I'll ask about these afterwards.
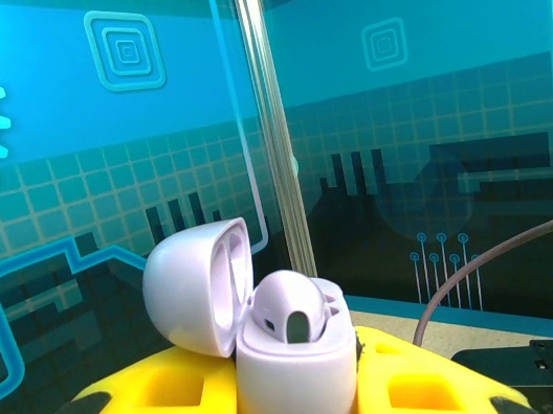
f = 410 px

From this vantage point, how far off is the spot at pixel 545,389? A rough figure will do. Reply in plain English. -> About 0.21 m.
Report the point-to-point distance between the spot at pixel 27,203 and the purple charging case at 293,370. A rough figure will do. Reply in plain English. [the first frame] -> About 0.56 m.
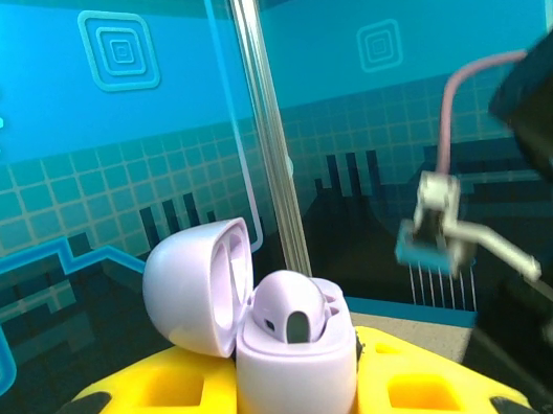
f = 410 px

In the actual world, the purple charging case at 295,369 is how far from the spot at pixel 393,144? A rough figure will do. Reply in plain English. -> Looks like 0.69 m.
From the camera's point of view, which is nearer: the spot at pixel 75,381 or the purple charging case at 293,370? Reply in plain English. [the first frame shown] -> The purple charging case at 293,370, by the look of it.
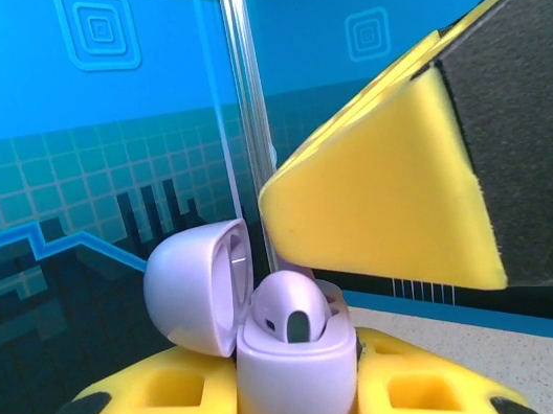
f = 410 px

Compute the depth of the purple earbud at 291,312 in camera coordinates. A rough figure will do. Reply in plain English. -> The camera is 0.07 m from the purple earbud at 291,312.
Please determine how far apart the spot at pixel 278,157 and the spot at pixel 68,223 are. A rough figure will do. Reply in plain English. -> Roughly 0.42 m.
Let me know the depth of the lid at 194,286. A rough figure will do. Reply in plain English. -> Approximately 0.07 m.
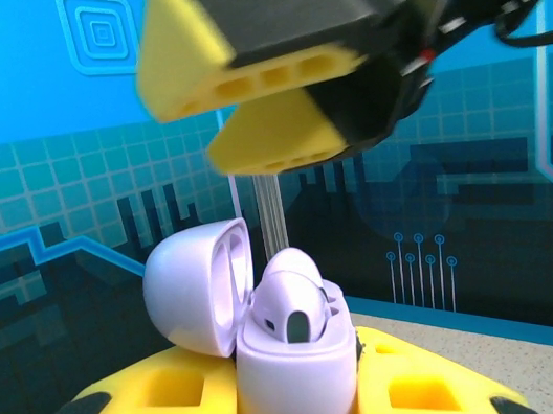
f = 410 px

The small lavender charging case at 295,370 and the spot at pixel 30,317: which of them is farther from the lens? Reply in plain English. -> The spot at pixel 30,317 is deeper.
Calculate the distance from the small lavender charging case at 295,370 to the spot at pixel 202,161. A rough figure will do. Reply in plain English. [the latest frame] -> Around 0.71 m.
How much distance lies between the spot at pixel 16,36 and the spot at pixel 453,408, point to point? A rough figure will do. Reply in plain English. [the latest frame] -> I'd say 0.62 m.
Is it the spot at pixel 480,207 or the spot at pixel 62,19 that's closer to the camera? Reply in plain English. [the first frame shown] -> Going with the spot at pixel 62,19.
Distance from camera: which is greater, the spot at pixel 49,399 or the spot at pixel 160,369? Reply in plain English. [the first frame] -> The spot at pixel 49,399 is more distant.
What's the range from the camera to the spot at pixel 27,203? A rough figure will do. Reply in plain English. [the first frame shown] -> 0.52 m, roughly.
